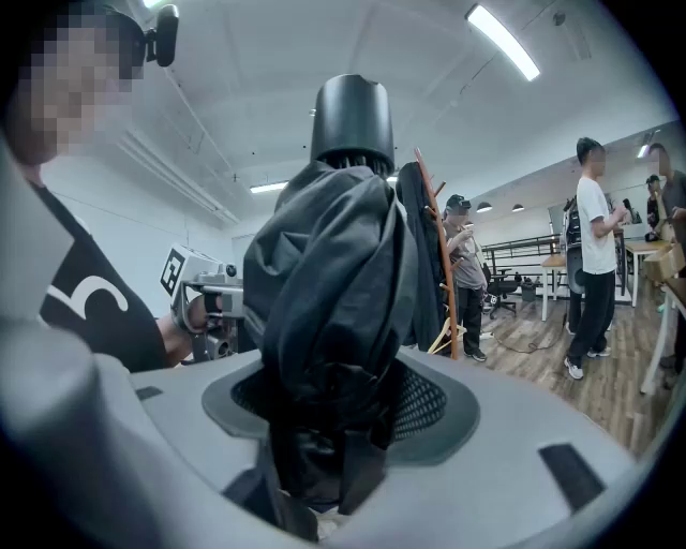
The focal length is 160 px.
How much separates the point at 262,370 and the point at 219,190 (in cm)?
462.2

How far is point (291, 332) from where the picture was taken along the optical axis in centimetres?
6.7

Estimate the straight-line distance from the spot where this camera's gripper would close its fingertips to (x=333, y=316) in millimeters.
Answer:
51

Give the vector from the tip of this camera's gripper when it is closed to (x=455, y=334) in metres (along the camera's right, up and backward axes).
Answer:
(0.639, -0.303, -0.669)

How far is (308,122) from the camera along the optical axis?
231.3 centimetres

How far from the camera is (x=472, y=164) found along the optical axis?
8.519 feet

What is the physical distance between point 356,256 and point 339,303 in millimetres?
22

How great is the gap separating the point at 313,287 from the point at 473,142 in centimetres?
424.7

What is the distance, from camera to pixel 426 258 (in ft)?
2.62

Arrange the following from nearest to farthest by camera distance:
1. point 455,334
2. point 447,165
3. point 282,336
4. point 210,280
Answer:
point 282,336
point 210,280
point 455,334
point 447,165

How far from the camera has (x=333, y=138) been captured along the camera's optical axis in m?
0.08

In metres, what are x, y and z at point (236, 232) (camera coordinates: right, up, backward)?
(-2.820, 1.029, -3.762)

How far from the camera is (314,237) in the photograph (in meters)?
0.07

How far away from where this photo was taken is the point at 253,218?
3795 millimetres

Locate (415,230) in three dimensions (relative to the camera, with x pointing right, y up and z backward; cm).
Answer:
(38.8, 22.1, -81.5)

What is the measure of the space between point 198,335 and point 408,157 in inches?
183.06

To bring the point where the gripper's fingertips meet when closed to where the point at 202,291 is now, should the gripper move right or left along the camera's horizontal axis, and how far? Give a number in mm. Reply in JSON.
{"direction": "left", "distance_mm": 164}

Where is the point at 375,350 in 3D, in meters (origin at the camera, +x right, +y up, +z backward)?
(0.016, -0.040, -0.076)

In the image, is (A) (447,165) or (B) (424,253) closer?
(B) (424,253)

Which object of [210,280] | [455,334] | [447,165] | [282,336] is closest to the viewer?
[282,336]

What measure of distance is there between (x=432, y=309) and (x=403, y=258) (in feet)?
2.81

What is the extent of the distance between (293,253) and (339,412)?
94 millimetres

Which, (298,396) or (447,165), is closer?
(298,396)

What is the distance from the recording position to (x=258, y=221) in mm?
3812

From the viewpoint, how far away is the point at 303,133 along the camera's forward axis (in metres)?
2.55

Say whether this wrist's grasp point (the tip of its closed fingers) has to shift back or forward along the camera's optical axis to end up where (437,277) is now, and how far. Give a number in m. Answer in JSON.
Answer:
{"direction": "forward", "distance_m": 0.678}

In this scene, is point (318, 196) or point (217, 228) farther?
point (217, 228)
